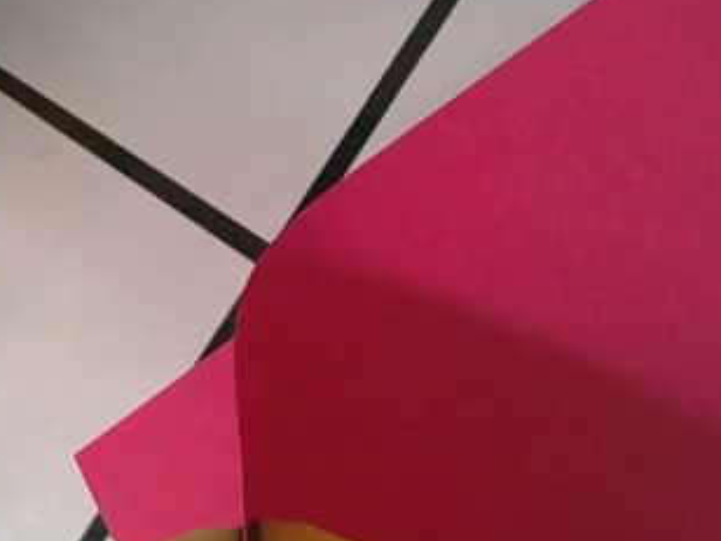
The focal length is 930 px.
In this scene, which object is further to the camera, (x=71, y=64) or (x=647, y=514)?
(x=71, y=64)

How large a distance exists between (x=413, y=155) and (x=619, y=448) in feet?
0.164

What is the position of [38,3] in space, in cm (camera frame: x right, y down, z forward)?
(-6.3, -5.2, 17.3)

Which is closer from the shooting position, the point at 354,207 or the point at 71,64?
the point at 354,207

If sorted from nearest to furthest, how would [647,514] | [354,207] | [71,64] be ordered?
[647,514]
[354,207]
[71,64]

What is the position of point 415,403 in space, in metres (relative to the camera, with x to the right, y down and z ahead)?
(0.007, 0.018, 0.131)

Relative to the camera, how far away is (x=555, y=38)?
13.8 cm

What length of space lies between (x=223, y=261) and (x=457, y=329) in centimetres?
4.1

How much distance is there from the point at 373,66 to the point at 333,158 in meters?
0.016

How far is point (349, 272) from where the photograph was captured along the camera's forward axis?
139 millimetres

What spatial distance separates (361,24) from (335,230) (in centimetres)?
3.6

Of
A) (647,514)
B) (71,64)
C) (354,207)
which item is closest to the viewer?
(647,514)

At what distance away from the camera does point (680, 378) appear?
0.122m

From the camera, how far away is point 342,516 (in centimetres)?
13.0

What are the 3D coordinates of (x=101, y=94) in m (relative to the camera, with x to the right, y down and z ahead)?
(-0.047, -0.032, 0.163)

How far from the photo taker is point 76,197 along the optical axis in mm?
160

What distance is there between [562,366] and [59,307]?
0.084 m

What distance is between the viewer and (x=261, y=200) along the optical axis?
14.9cm

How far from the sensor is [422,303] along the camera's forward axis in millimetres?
134

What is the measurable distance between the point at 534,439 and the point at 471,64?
5.7cm

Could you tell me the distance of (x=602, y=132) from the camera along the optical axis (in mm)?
132

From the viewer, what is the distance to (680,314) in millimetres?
123

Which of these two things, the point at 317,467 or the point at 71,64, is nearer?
the point at 317,467
